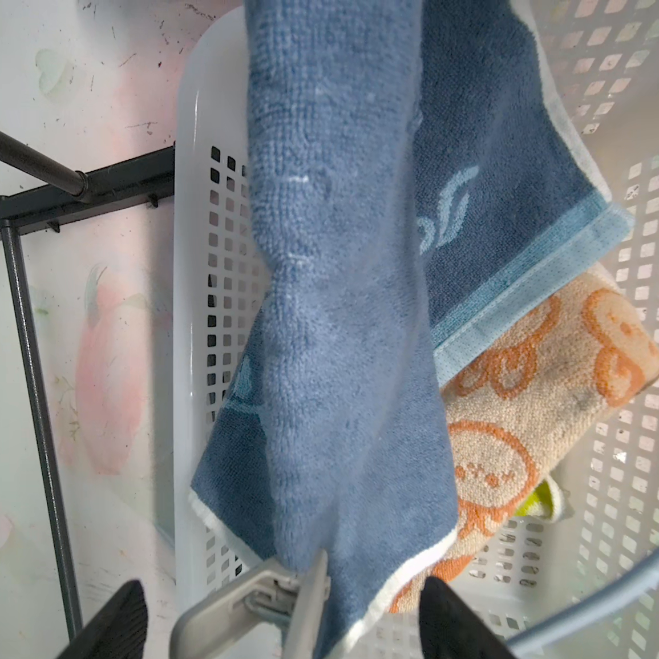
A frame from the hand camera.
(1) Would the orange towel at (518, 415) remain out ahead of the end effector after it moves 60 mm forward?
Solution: Yes
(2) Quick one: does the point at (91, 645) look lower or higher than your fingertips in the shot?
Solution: Lower
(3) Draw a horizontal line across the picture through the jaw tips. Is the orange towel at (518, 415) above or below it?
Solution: Above
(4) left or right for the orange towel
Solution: Right
